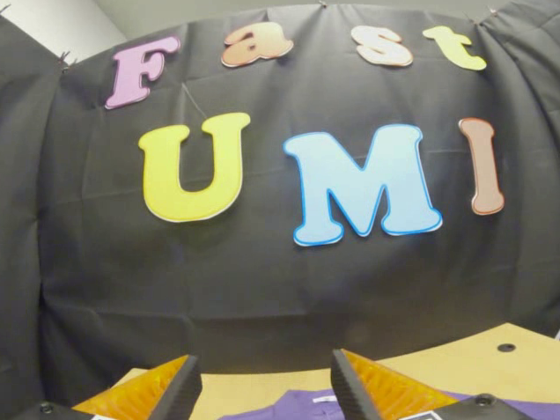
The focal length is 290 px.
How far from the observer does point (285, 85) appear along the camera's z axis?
793 mm

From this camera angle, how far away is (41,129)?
0.857 metres

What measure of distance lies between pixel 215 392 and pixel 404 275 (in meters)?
0.559

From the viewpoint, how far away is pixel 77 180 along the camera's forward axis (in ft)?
2.643

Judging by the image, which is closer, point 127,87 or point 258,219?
point 258,219

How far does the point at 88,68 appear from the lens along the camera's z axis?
0.931 meters

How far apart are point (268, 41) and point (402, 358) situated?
48.03 inches

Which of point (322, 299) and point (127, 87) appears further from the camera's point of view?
point (127, 87)

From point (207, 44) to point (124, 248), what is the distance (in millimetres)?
899

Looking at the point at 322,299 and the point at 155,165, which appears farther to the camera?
the point at 155,165

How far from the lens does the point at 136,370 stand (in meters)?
0.636

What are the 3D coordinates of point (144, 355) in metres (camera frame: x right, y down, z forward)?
(-0.395, 0.481, 0.655)

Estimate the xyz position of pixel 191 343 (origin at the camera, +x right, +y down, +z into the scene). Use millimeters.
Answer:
(-234, 404, 647)

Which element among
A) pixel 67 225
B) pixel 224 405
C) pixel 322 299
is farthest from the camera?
pixel 67 225

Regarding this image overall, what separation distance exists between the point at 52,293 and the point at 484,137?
1.551 meters

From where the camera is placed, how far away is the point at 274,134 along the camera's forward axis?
0.758m

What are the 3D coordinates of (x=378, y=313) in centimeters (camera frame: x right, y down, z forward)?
(24.8, 28.8, 62.5)

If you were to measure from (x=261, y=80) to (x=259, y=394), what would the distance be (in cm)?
99.1

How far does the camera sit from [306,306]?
0.645 m

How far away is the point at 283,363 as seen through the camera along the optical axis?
62.6 centimetres

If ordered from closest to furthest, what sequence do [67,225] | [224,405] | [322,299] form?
1. [224,405]
2. [322,299]
3. [67,225]

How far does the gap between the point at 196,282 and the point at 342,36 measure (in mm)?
1006

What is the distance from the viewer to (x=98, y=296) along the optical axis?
70.6 cm
